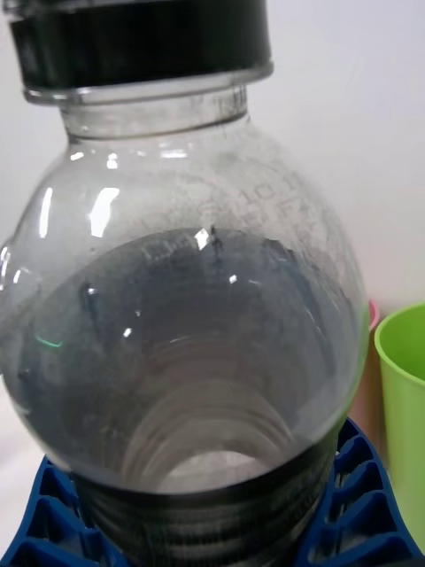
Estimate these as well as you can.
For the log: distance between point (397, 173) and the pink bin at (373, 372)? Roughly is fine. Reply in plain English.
Measured point to point, point (397, 173) and the pink bin at (373, 372) are 0.21 m apart.
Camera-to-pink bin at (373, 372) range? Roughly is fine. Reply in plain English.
The pink bin at (373, 372) has a depth from the camera of 0.36 m.
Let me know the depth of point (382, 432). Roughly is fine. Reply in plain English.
The camera sees point (382, 432) at a depth of 0.39 m.
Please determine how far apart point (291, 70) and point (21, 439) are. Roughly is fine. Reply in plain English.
The real-world distance between point (291, 70) and point (21, 439) is approximately 0.74 m.
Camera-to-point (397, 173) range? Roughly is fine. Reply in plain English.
Point (397, 173) has a depth from the camera of 0.36 m.
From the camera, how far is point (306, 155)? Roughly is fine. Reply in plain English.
Looking through the camera, point (306, 155) is about 0.42 m away.
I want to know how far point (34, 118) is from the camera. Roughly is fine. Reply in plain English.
Point (34, 118) appears at a camera distance of 0.57 m.
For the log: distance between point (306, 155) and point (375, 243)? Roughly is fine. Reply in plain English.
The straight-line distance between point (306, 155) and point (375, 243) is 0.13 m.
